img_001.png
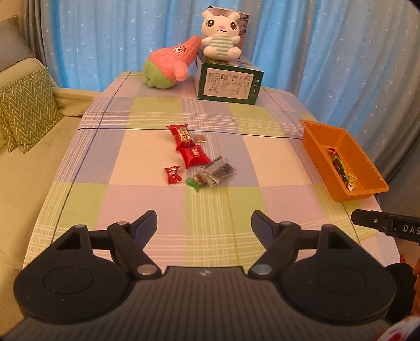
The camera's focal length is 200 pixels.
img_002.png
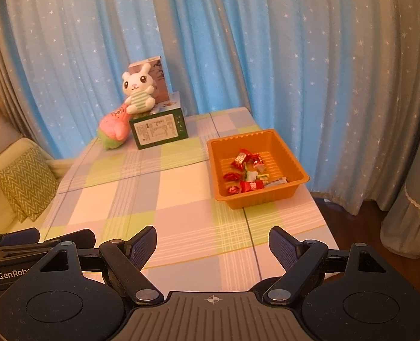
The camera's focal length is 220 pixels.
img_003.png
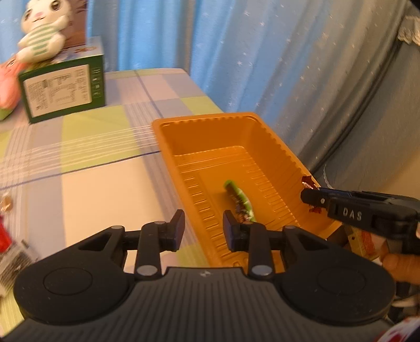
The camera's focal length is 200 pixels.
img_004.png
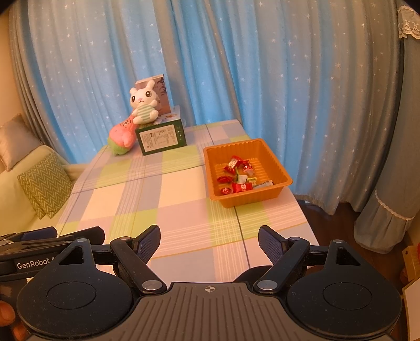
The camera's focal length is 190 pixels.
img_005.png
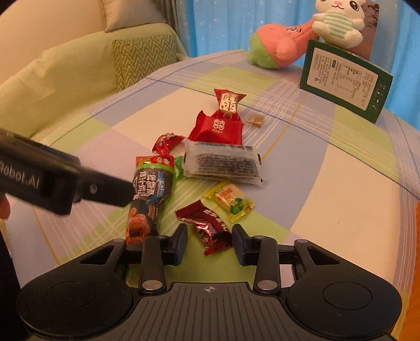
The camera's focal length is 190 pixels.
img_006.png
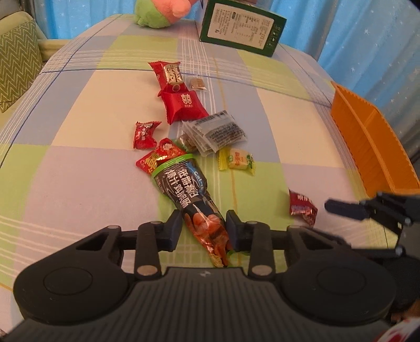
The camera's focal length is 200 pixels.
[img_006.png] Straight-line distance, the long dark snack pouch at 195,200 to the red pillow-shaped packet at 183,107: 11.8 centimeters.
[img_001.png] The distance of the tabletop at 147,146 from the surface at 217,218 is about 22.0 centimeters.
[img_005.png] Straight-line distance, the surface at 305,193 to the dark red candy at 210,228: 11.6 centimeters.
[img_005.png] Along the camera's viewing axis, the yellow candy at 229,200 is 18.1 centimeters out.
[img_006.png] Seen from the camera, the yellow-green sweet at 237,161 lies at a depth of 21.6 centimeters.
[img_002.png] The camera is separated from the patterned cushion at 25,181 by 110.0 centimeters.
